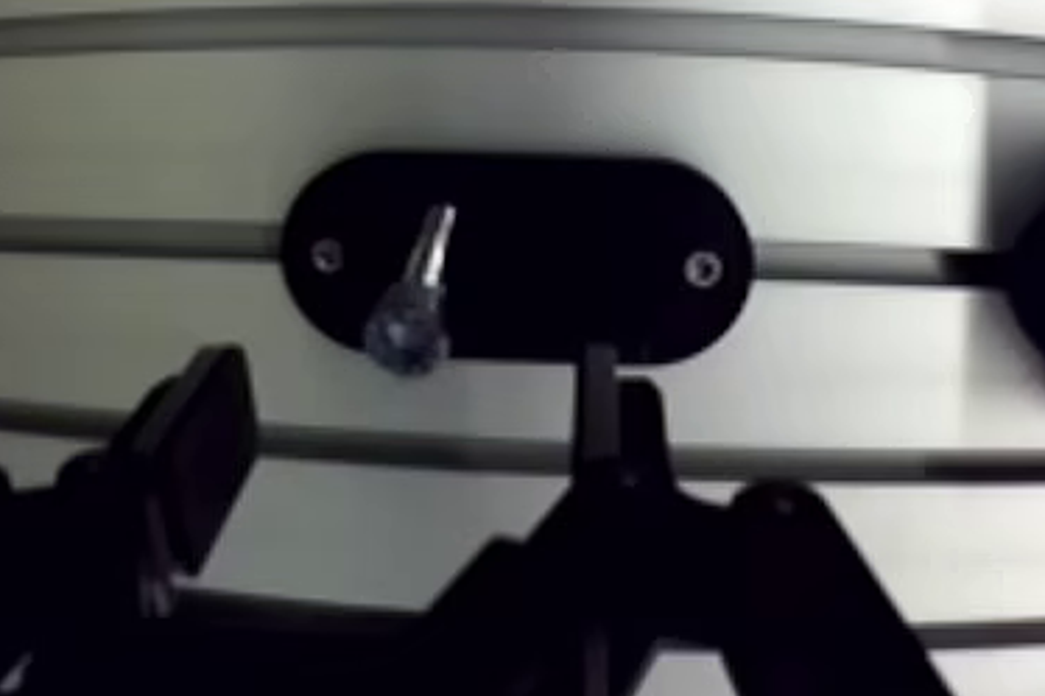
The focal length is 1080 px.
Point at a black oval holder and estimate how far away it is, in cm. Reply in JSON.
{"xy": [588, 238], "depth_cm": 22.7}
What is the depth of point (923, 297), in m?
0.241
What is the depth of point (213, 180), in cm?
23.8
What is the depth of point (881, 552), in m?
0.257
